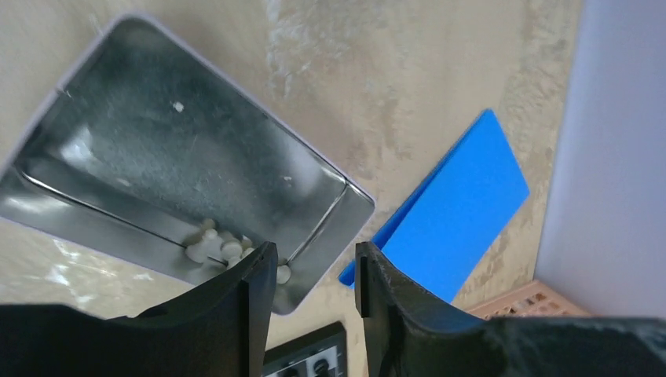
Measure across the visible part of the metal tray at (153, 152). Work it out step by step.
True span ≈ 14.0 cm
Opposite edges: (128, 260), (253, 100)
Span in pixels = √((253 − 128)² + (260 − 100)²) = 203 px
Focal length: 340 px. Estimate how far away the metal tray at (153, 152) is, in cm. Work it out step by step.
Distance from the camera = focal length × true span / span in pixels = 340 × 14.0 / 203 = 23.4 cm
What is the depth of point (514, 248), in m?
0.468
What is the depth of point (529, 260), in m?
0.503
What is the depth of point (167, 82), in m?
0.202
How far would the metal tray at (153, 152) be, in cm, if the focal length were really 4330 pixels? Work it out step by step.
Distance from the camera = focal length × true span / span in pixels = 4330 × 14.0 / 203 = 298.6 cm
